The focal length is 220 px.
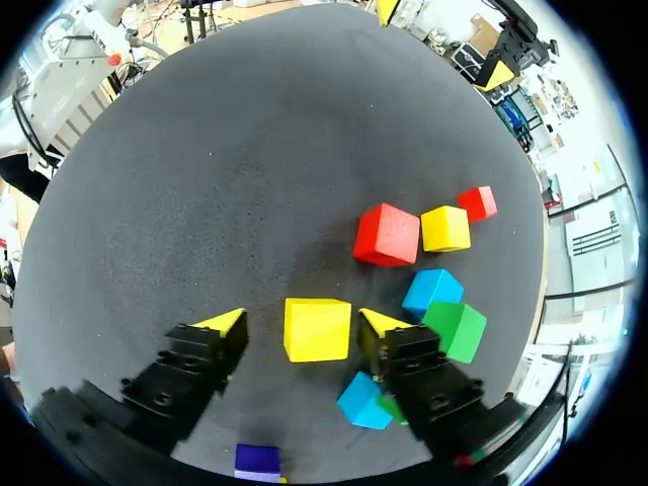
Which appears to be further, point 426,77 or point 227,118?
point 426,77

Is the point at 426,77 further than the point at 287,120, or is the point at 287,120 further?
the point at 426,77

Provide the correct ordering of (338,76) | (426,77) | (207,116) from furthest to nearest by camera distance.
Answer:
1. (426,77)
2. (338,76)
3. (207,116)

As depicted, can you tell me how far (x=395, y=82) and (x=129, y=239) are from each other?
302 mm

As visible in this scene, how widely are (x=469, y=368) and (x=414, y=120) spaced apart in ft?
0.879

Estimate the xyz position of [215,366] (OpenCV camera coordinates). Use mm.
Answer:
(-36, 49, 64)

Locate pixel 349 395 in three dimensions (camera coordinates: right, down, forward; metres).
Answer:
(0.026, 0.104, 0.109)

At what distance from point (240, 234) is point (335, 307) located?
0.070m

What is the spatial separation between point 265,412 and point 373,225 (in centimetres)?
14.2

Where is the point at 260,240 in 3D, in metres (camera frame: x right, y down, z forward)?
(-0.030, 0.003, 0.127)

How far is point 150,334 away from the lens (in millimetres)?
98

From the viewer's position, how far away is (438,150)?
181mm

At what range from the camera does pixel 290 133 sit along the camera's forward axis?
0.476ft

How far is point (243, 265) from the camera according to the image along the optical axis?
122mm

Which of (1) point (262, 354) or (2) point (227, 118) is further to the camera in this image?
(2) point (227, 118)

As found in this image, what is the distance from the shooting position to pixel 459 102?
8.85 inches

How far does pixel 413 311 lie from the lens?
12.9 centimetres

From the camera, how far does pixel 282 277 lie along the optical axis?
0.125m

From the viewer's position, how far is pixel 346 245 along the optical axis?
0.138 metres

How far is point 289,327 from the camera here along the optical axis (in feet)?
0.332

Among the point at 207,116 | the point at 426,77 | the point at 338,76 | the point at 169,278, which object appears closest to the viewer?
the point at 169,278

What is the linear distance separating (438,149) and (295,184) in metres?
0.161

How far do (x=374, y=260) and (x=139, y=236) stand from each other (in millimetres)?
155
